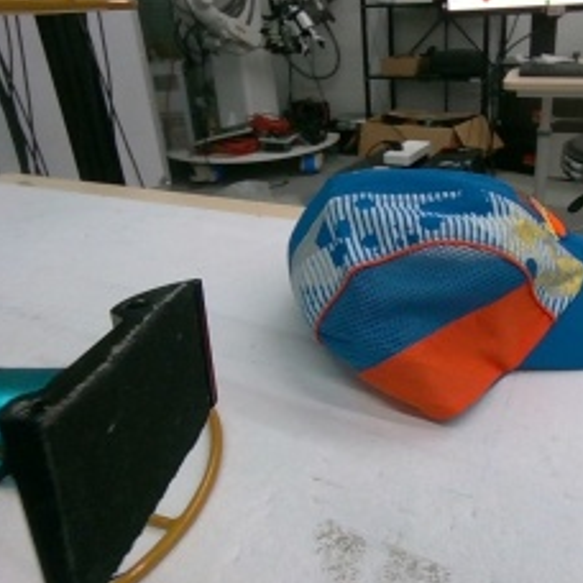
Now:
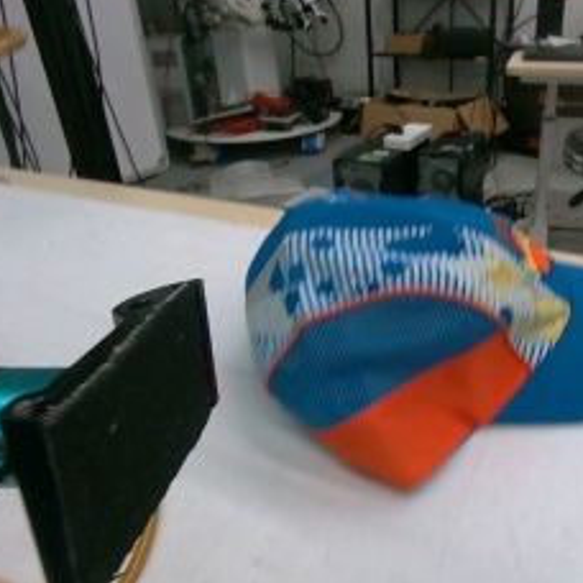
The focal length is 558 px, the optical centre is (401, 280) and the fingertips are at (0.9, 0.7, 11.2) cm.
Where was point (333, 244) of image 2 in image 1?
[374, 204]
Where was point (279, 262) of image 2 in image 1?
[326, 221]
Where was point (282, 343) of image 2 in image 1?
[331, 290]
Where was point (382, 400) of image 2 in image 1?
[423, 340]
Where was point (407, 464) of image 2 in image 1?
[447, 397]
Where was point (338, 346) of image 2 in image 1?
[383, 291]
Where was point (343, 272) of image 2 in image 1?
[386, 227]
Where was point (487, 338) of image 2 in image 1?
[514, 287]
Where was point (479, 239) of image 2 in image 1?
[504, 201]
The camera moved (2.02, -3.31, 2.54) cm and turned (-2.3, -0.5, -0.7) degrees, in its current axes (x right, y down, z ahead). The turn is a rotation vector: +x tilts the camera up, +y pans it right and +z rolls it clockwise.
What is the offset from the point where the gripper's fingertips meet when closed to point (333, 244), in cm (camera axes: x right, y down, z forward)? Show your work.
Same point in image 1: (374, 204)
Lens distortion: small
Corrected for the turn = (374, 204) rotated by (2.3, 0.5, 0.7) degrees = (380, 181)
Disparity in y = 181 - 244 = -63 px
Pixels from centre = 181 - 280 = -99 px
Depth = (focal length * move down - pixels from centre * move ahead) / disparity = (558 * (-3.31) - (-99) * 2.54) / (-63) = (-1846.98 - (-251.46)) / (-63) = -1595.52 / (-63) = 25.3 cm
Right of the camera = (x - centre x) * depth / focal length = (333 - 401) * 25.3 / 558 = -3.1 cm
Down from the camera = (y - centre y) * depth / focal length = (244 - 280) * 25.3 / 558 = -1.6 cm
From the fingertips = (right, down, depth) - fingertips = (-3.1, -1.6, 25.3) - (0.9, 0.7, 11.2) = (-4.0, -2.3, 14.1) cm
Would closing now pinch that exact spot? no
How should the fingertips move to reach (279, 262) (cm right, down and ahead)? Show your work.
Same point in image 1: (326, 221)
Lens distortion: small
Corrected for the turn = (326, 221) rotated by (2.3, 0.5, 0.7) degrees = (331, 197)
Disparity in y = 197 - 262 = -65 px
Pixels from centre = 197 - 280 = -83 px
Depth = (focal length * move down - pixels from centre * move ahead) / disparity = (558 * (-3.31) - (-83) * 2.54) / (-65) = (-1846.98 - (-210.82)) / (-65) = -1636.16 / (-65) = 25.2 cm
Right of the camera = (x - centre x) * depth / focal length = (279 - 401) * 25.2 / 558 = -5.5 cm
Down from the camera = (y - centre y) * depth / focal length = (262 - 280) * 25.2 / 558 = -0.8 cm
From the fingertips = (right, down, depth) - fingertips = (-5.5, -0.8, 25.2) - (0.9, 0.7, 11.2) = (-6.4, -1.5, 14.0) cm
Would closing now pinch that exact spot? no
